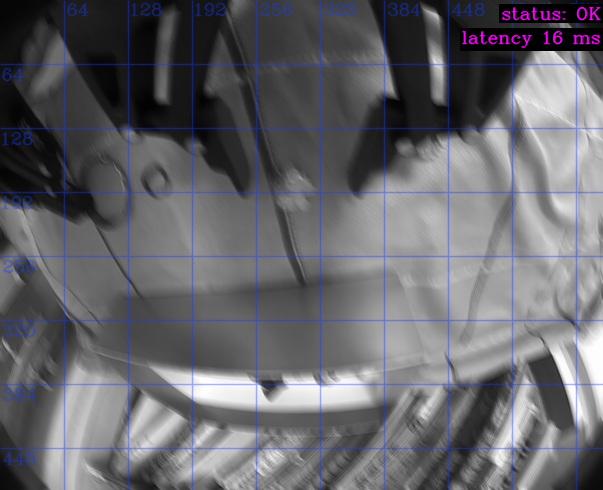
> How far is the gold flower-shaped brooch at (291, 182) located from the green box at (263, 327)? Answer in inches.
3.5
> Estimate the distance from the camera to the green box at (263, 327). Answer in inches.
5.5
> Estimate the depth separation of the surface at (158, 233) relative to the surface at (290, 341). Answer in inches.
0.9
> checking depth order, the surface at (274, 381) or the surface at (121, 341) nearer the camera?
surface at (121, 341)
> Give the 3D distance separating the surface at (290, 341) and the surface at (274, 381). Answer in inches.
6.1
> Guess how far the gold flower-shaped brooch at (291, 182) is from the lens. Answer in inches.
4.8
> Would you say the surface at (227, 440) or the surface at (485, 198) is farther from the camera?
surface at (227, 440)
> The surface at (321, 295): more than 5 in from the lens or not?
Yes
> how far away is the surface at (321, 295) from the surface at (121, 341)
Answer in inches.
6.8
